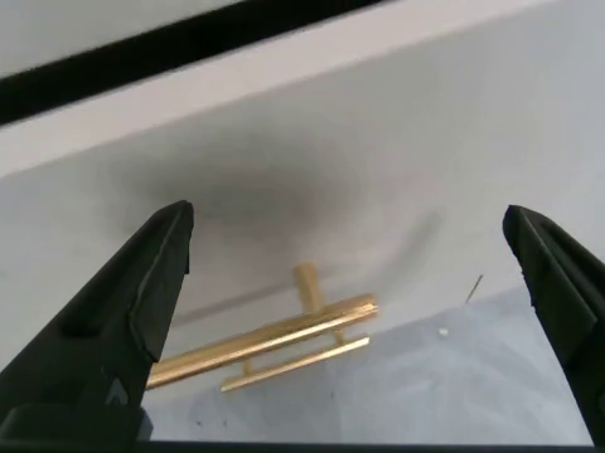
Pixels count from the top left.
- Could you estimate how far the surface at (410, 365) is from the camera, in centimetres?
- 60.3 cm, roughly.
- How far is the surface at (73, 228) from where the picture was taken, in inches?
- That's 6.6 in.
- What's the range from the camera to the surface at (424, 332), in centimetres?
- Roughly 62.0 cm from the viewpoint.
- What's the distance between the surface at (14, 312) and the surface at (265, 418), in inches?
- About 18.8 in, straight-line.
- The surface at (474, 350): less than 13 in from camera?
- nope
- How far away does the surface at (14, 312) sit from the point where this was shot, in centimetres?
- About 20.6 cm from the camera.
